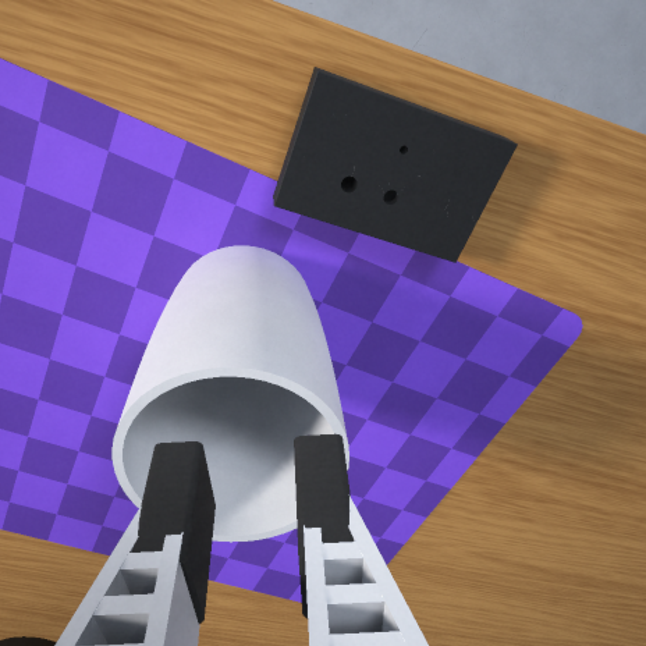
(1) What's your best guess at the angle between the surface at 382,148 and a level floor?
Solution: approx. 0°
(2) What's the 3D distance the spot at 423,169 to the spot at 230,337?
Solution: approx. 13.3 cm
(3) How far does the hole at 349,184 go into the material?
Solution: approx. 1.5 cm
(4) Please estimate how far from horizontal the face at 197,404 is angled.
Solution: approx. 87°
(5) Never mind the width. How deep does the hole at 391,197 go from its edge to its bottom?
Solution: approx. 0.5 cm
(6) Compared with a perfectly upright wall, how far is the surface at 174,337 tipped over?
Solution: approx. 1°
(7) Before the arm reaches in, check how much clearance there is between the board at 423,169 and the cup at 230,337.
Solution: approx. 2.8 cm
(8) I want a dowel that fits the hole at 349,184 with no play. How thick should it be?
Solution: approx. 0.8 cm
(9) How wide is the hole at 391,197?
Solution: approx. 0.8 cm
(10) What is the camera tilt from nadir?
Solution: approx. 31°
